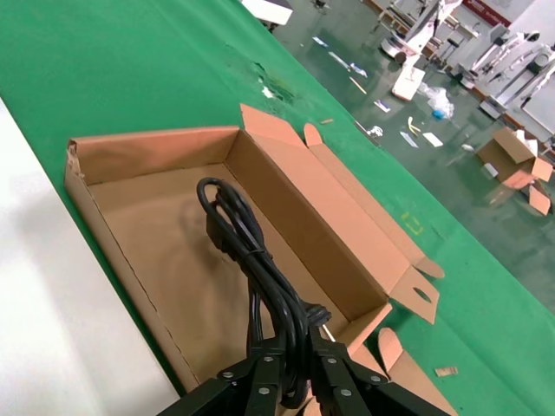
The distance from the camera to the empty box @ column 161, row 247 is 29.0 cm.
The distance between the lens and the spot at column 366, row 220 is 46.9 cm.
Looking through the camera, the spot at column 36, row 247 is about 23.4 cm away.
